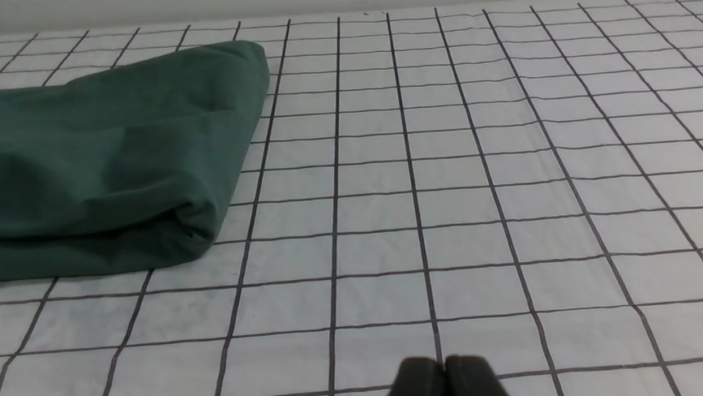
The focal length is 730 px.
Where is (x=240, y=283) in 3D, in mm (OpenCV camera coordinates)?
(-59, 46, 399)

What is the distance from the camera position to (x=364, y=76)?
636 mm

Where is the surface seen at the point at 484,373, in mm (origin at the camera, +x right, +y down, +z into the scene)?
(19, 25, 103)

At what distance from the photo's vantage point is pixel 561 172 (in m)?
0.461

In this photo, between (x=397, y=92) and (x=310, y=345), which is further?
(x=397, y=92)

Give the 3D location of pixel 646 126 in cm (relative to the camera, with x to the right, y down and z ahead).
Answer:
(20.7, -5.0, 50.3)

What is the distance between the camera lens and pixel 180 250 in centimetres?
41.4

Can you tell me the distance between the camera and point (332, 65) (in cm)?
66.7

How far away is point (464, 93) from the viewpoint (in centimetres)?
58.5

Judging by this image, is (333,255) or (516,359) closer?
(516,359)

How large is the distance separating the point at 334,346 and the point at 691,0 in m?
0.582

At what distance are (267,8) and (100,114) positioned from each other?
0.302m

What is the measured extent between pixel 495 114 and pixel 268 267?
23.0 cm

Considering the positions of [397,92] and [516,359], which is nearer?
[516,359]

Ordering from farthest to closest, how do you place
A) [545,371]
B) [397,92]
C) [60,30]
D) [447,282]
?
[60,30]
[397,92]
[447,282]
[545,371]

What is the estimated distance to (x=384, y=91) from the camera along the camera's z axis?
604mm

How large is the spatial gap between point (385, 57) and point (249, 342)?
37.9 centimetres

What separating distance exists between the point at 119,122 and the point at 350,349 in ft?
0.849

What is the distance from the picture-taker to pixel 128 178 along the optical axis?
1.416 ft

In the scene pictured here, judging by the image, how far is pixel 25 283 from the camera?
42.0 cm

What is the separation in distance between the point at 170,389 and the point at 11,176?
17.2cm

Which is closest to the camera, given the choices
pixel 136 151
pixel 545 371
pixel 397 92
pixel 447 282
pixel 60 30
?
pixel 545 371

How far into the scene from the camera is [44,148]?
451 millimetres
